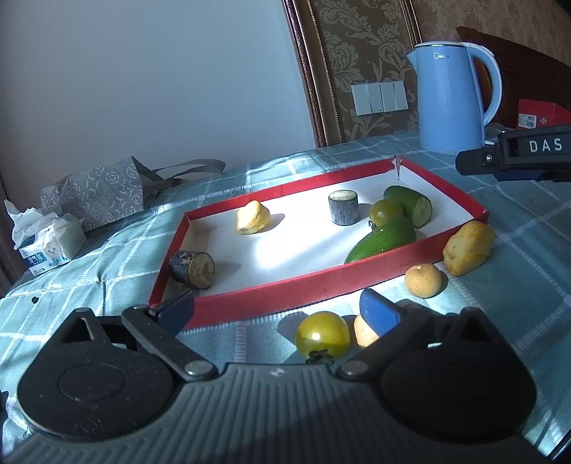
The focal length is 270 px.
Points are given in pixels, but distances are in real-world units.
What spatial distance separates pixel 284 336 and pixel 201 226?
0.720 ft

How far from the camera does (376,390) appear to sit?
0.051 meters

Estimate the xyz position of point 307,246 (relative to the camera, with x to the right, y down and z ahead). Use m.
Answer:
(0.032, 0.021, 0.271)

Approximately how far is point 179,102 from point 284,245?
622 mm

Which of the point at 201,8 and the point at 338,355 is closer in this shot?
the point at 338,355

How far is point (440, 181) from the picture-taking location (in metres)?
0.267

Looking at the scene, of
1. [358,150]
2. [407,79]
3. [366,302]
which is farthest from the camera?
[407,79]

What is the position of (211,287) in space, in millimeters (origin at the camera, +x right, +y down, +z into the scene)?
(-63, 58, 247)

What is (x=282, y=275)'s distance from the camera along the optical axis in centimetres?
24.1

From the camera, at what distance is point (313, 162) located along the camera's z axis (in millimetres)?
539

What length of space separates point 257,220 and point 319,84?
1.651 feet

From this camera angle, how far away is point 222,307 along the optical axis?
191 millimetres

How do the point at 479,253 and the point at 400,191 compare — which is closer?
the point at 479,253

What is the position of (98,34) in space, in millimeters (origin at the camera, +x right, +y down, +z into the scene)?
(-573, -618, 532)

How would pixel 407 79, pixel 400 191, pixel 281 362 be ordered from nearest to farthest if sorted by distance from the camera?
pixel 281 362 → pixel 400 191 → pixel 407 79

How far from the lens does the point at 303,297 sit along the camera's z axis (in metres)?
0.196

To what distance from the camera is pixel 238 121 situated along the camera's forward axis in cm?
71.6

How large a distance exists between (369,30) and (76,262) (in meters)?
0.905

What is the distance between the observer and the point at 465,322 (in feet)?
0.237

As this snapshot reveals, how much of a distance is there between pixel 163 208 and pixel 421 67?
59.3 centimetres

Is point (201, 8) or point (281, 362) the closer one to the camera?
point (281, 362)

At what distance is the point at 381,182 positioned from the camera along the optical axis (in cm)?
35.5

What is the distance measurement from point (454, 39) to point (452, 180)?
30.12 inches
